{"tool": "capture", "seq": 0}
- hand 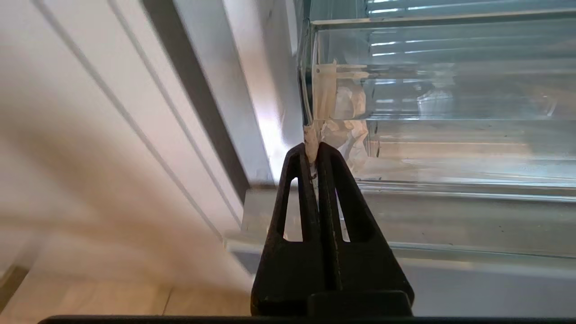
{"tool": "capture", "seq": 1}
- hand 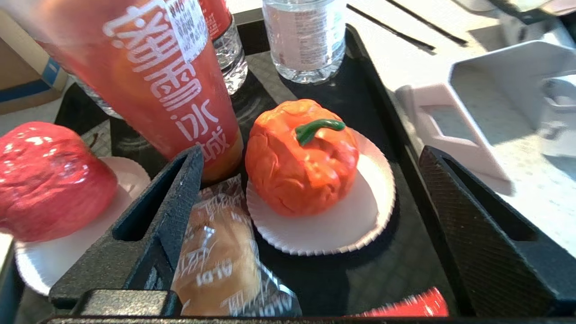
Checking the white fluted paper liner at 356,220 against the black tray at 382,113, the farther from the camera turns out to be the black tray.
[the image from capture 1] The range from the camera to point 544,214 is 0.192 meters.
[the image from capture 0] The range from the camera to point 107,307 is 0.997 meters.
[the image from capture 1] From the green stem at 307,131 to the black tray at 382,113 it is 0.100 meters.
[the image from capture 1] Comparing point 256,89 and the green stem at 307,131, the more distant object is point 256,89.
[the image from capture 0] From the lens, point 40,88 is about 0.239 meters away.
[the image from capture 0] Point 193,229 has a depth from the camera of 0.480 meters.
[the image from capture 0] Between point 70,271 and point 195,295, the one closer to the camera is point 70,271.
